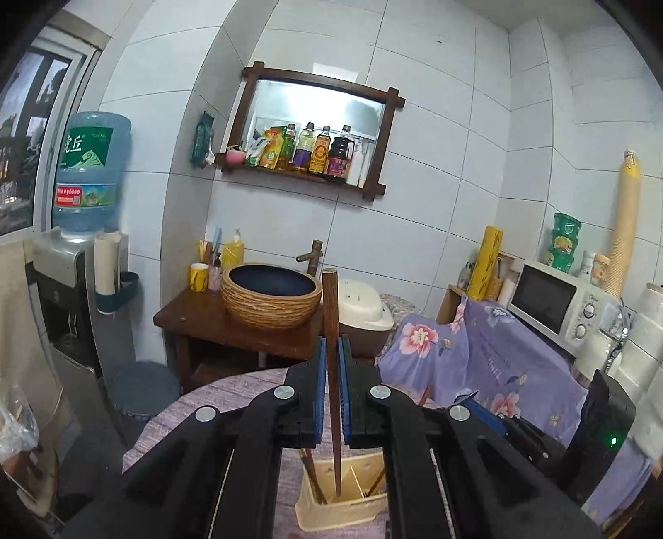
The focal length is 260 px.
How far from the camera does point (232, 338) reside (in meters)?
0.760

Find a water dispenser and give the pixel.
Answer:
(83, 265)

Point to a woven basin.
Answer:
[272,297]

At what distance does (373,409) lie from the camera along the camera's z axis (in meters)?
0.073

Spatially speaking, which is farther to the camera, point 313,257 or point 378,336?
point 313,257

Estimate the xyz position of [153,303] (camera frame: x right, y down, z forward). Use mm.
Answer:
(-661, 93, 769)

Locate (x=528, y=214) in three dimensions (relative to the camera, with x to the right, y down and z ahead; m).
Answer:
(0.952, -0.306, 0.932)

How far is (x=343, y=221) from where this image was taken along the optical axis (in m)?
1.147

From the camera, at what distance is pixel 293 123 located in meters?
0.966

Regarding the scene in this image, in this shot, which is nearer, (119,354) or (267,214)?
(119,354)

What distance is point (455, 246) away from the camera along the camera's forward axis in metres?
1.225

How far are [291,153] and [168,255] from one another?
639mm

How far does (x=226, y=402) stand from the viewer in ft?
1.606

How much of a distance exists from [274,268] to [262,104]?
0.776 meters

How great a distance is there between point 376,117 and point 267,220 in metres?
0.706

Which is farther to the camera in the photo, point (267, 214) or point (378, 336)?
point (267, 214)

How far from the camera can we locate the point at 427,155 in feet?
3.535

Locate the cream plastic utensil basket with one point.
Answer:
(343, 510)

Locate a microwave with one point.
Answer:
[555,302]

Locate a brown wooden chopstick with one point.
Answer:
(331,373)

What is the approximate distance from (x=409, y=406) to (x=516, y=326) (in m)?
0.983

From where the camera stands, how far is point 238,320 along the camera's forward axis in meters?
0.835
